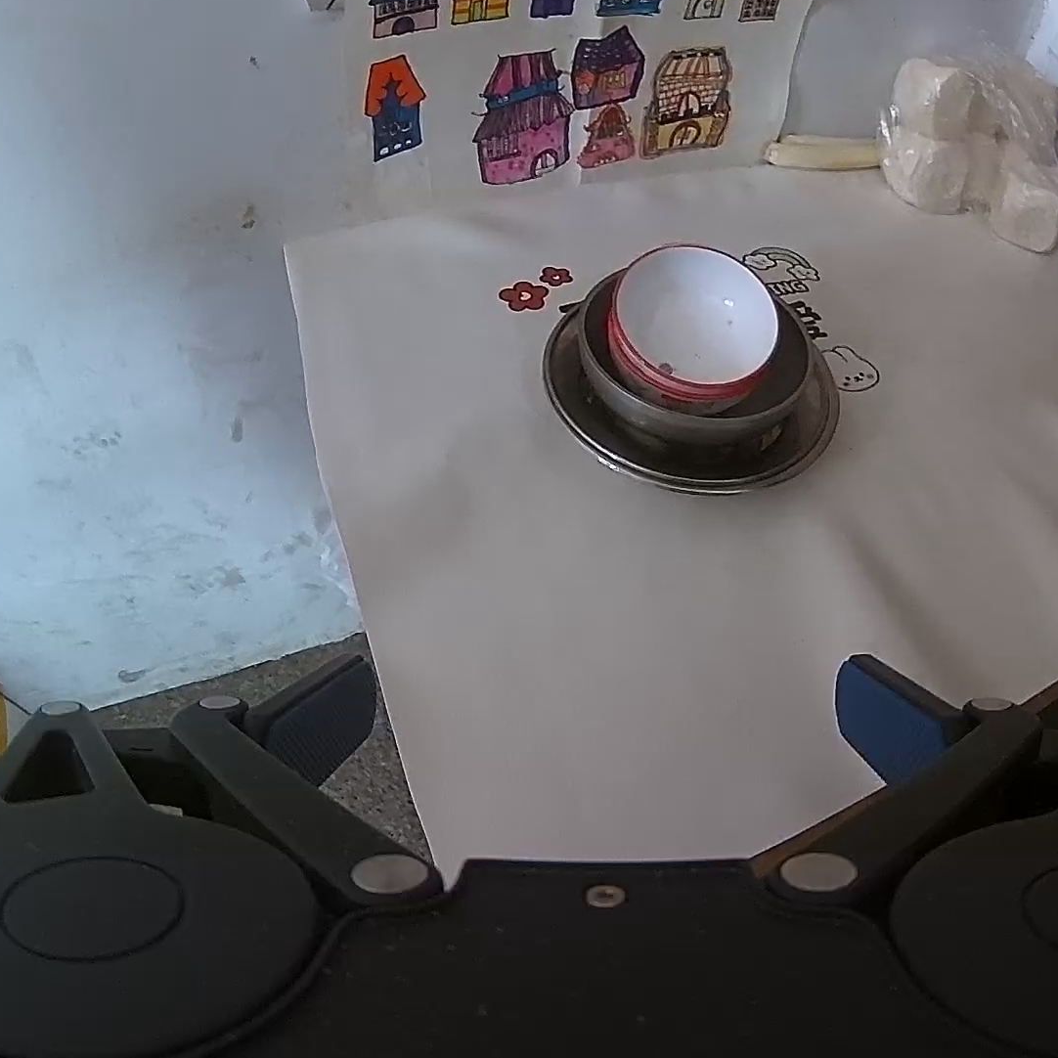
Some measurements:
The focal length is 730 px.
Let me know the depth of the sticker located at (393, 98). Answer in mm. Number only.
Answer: 452
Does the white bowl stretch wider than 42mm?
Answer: yes
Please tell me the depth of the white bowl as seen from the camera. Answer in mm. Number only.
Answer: 387
